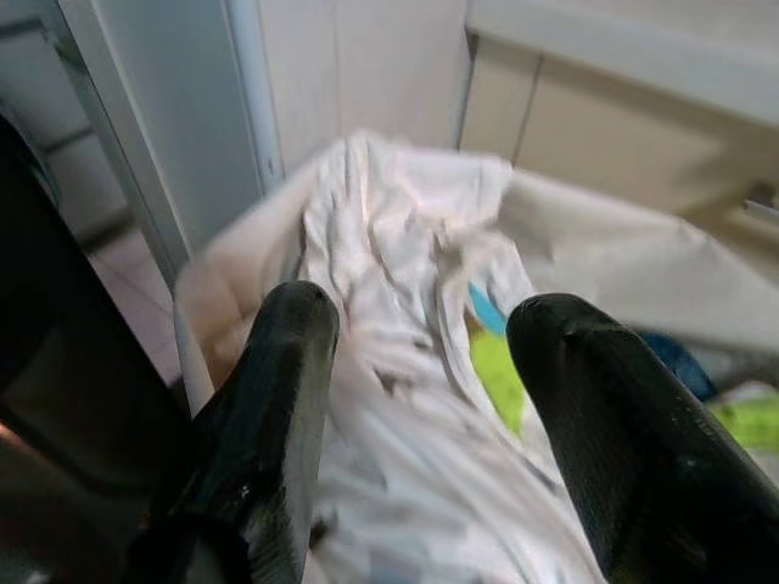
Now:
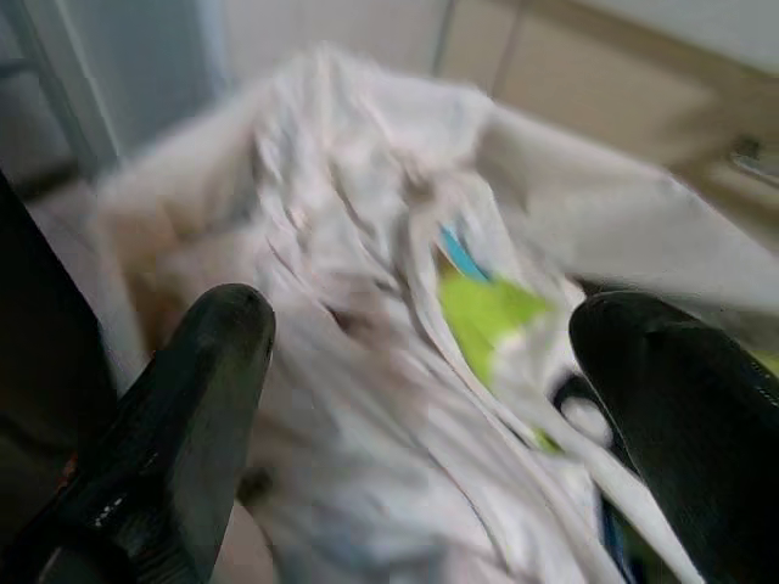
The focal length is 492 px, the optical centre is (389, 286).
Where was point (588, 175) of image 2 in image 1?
[607, 229]
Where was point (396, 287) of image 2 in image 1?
[431, 345]
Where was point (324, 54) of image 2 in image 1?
[360, 139]
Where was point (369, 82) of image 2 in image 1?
[400, 158]
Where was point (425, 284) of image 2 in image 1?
[456, 340]
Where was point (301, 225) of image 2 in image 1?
[344, 292]
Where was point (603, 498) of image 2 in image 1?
hidden
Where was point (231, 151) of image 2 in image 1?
[283, 231]
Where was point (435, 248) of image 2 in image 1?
[464, 307]
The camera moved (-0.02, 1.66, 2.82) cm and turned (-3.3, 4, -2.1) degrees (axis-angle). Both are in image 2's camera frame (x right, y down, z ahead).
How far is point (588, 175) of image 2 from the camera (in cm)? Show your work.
Match in image 1: (607, 229)
Lens distortion: small
Corrected for the turn = (607, 229) rotated by (3.3, -4, 2.1) degrees = (571, 209)
Disparity in y = 209 - 175 = 34 px
Pixels from centre = 209 - 286 = -77 px
Depth = (focal length · move down - pixels from centre · move ahead) / disparity = (492 · 1.66 - (-77) · 2.82) / 34 = (816.72 - (-217.14)) / 34 = 1033.86 / 34 = 30.4 cm
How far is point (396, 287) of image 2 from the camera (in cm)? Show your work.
Match in image 1: (431, 345)
Lens distortion: small
Corrected for the turn = (431, 345) rotated by (3.3, -4, 2.1) degrees = (395, 317)
Disparity in y = 317 - 287 = 30 px
Pixels from centre = 317 - 286 = 31 px
Depth = (focal length · move down - pixels from centre · move ahead) / disparity = (492 · 1.66 - 31 · 2.82) / 30 = (816.72 - 87.42) / 30 = 729.3 / 30 = 24.3 cm
